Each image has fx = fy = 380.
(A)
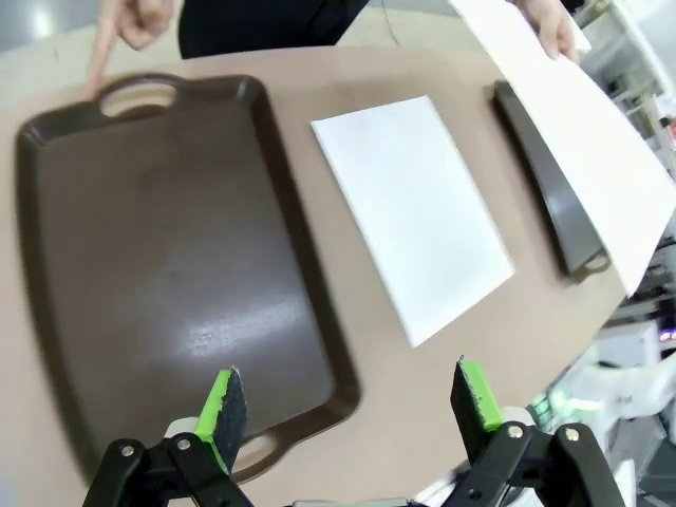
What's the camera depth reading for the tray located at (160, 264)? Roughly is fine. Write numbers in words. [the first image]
Three hundred thirty-seven millimetres
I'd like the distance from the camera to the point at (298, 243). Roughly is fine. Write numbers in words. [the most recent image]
Three hundred ninety-two millimetres
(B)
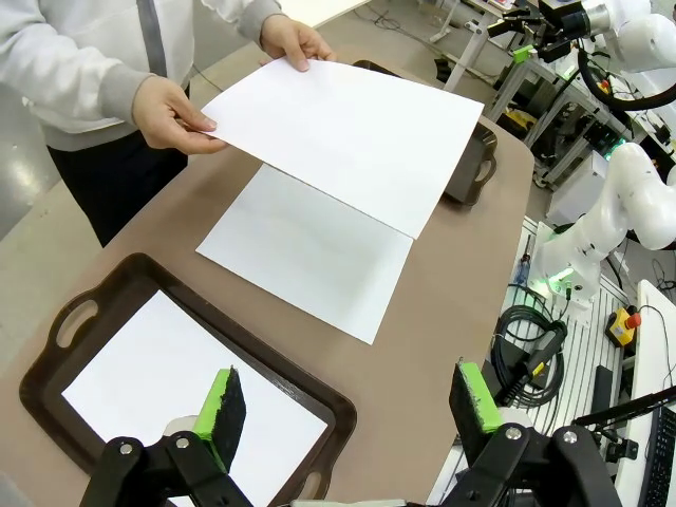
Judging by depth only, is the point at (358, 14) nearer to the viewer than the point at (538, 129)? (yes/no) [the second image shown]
No
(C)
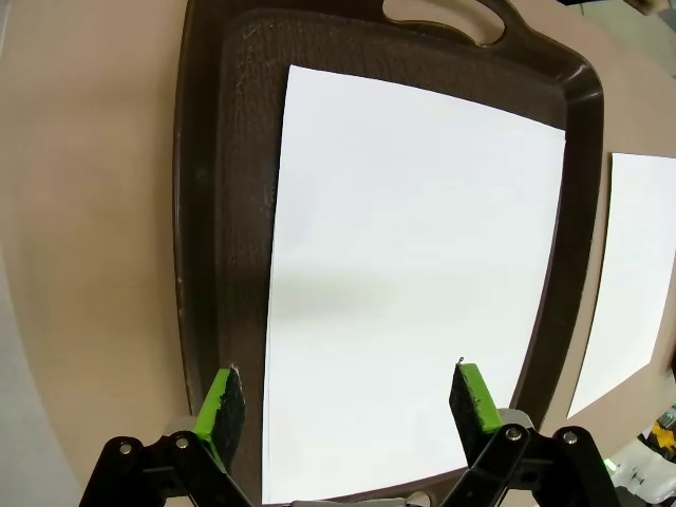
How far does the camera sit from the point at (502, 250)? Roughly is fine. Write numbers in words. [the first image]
Five hundred forty-eight millimetres
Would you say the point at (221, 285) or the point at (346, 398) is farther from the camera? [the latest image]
The point at (346, 398)
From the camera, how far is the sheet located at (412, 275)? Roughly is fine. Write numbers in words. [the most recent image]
Two hundred thirty-seven millimetres
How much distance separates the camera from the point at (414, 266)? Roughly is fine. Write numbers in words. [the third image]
Two hundred thirty-six millimetres
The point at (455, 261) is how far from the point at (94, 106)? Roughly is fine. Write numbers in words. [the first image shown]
Four hundred eighty-two millimetres
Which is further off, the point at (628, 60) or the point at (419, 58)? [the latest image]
The point at (628, 60)
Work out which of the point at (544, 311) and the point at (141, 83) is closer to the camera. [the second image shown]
The point at (141, 83)
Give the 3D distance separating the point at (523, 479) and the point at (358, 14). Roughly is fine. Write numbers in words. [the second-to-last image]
Three thousand eight hundred thirty-seven millimetres
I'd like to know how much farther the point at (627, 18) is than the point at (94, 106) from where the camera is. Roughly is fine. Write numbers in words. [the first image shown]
Two thousand eighty-one millimetres
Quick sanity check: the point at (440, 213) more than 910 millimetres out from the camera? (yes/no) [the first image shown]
No
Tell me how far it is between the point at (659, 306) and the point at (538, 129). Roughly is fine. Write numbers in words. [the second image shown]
One thousand four hundred eighty-seven millimetres
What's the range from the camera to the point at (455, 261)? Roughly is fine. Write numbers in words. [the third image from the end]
Five hundred millimetres
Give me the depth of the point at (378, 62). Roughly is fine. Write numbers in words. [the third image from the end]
Five hundred sixteen millimetres
